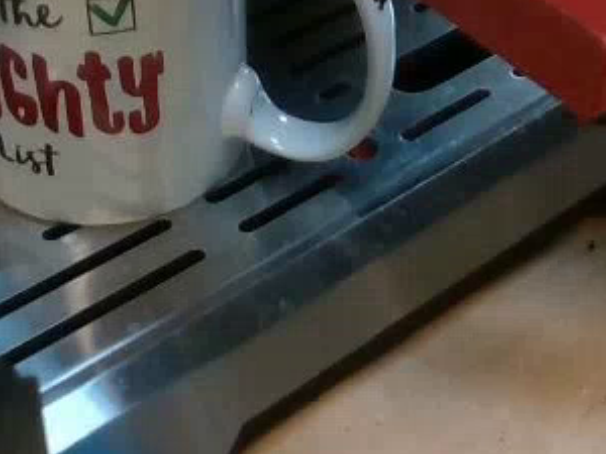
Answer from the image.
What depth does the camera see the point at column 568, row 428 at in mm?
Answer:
359 mm
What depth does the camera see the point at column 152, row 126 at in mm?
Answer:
321 mm
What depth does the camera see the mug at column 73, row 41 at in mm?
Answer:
298 mm
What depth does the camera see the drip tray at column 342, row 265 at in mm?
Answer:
337 mm
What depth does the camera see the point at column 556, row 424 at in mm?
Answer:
360 mm
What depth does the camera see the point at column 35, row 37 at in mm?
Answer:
297 mm
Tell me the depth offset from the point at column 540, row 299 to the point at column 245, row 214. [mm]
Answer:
-52 mm
